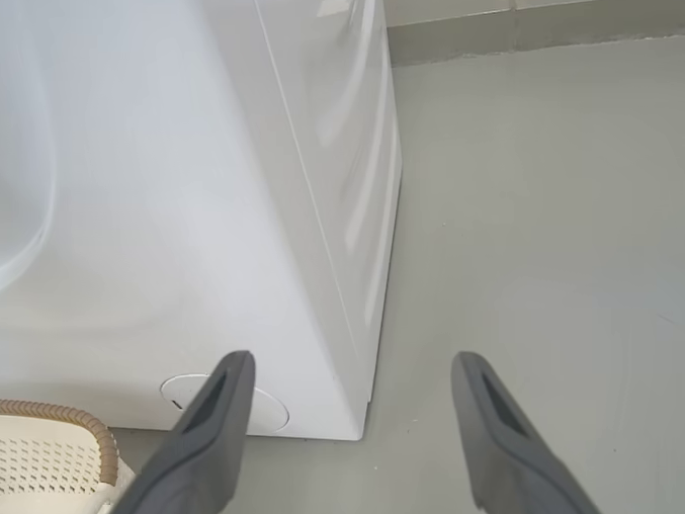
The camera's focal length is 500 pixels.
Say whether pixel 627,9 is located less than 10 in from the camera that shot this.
Nope.
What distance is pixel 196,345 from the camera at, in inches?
Looks like 12.8 in.
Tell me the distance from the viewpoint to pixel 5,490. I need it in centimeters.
About 44.7 cm.
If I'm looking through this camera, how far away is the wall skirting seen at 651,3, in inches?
30.9 in, roughly.
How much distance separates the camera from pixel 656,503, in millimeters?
It's roughly 345 mm from the lens.
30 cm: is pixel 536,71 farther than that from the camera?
Yep.
